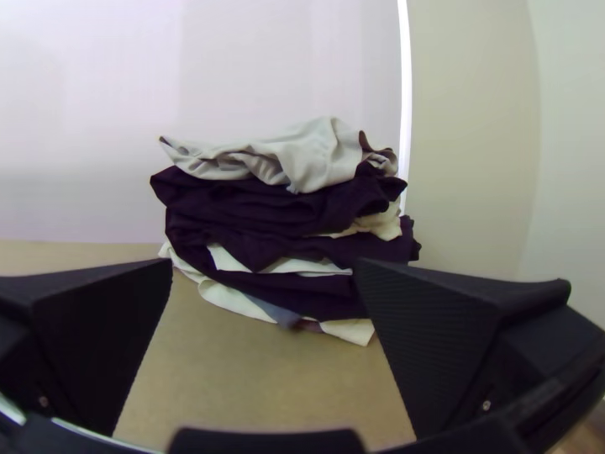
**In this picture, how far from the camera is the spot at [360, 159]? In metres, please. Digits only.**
0.289

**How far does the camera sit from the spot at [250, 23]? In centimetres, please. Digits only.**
52.1

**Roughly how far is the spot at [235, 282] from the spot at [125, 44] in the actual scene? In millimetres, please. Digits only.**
560

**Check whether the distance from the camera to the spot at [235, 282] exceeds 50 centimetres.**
Nope

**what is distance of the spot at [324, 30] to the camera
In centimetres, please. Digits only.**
57.8

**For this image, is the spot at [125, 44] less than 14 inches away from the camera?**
Nope

